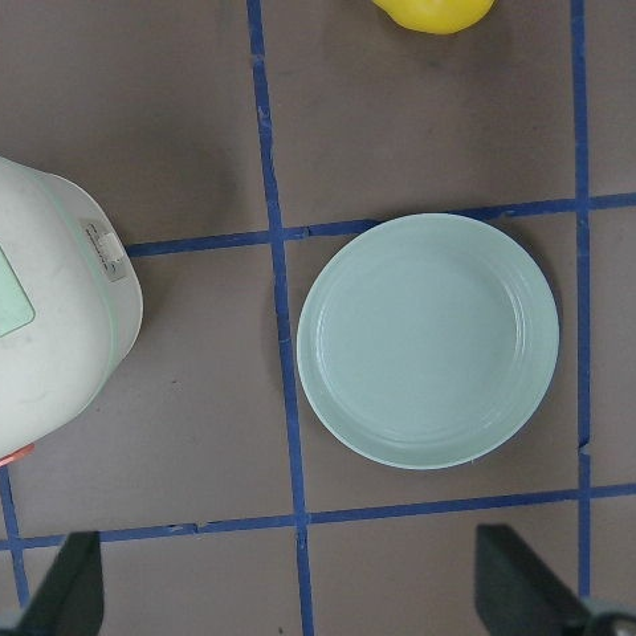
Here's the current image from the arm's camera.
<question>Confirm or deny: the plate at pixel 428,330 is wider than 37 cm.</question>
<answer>no</answer>
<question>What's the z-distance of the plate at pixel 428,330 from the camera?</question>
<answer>Approximately 48.6 cm.</answer>
